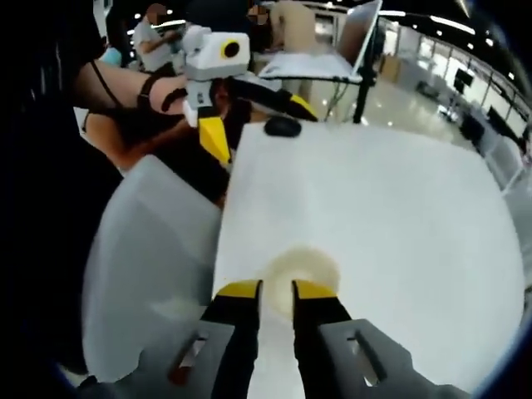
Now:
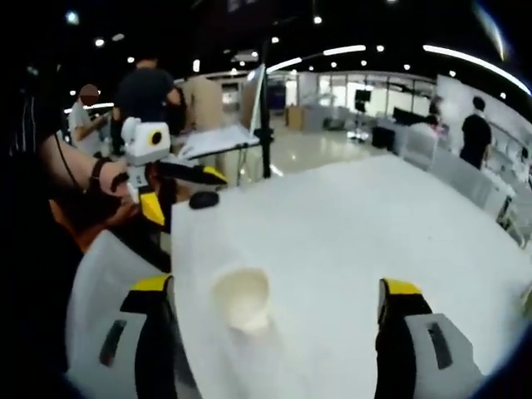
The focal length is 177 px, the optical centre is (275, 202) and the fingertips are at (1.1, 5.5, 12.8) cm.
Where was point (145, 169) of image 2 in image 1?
[210, 87]
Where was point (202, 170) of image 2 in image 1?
[288, 98]
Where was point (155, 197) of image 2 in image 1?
[221, 122]
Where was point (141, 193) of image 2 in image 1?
[201, 116]
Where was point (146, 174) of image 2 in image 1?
[212, 93]
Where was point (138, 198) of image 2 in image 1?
[196, 121]
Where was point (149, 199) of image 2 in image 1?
[210, 125]
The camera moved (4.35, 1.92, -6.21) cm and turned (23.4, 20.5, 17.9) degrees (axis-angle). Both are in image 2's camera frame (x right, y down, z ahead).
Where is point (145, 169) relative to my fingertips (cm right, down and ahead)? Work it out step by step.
In image 1: (210, 87)
Lens distortion: too large to triangulate
Depth by eye ~ 22.5 cm
Right of the camera ~ -21.1 cm
Down from the camera ~ -5.2 cm
From the fingertips = (right, down, depth) - fingertips = (-21.1, -5.2, 22.5) - (1.1, 5.5, 12.8) = (-22.2, -10.7, 9.7) cm
Would closing now pinch that exact spot? no
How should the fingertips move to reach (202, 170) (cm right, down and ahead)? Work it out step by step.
In image 1: (288, 98)
Lens distortion: too large to triangulate
Depth by eye ~ 29.1 cm
Right of the camera ~ -13.0 cm
Down from the camera ~ -5.6 cm
From the fingertips = (right, down, depth) - fingertips = (-13.0, -5.6, 29.1) - (1.1, 5.5, 12.8) = (-14.1, -11.1, 16.3) cm
Would closing now pinch that exact spot? no
